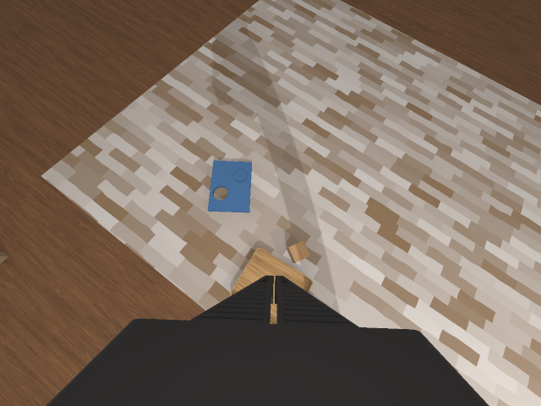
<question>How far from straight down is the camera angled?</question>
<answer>Approximately 18°</answer>
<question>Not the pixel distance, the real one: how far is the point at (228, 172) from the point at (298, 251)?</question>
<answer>Approximately 22.4 centimeters</answer>
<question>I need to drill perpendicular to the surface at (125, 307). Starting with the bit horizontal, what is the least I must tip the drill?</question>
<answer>Approximately 90°</answer>
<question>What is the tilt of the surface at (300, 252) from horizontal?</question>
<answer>Approximately 0°</answer>
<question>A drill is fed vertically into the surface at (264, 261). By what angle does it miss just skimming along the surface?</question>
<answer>Approximately 90°</answer>
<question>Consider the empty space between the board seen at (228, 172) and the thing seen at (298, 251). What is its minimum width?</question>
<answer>Approximately 10.6 centimeters</answer>
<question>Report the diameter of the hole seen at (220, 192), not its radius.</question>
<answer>Approximately 3.3 centimeters</answer>
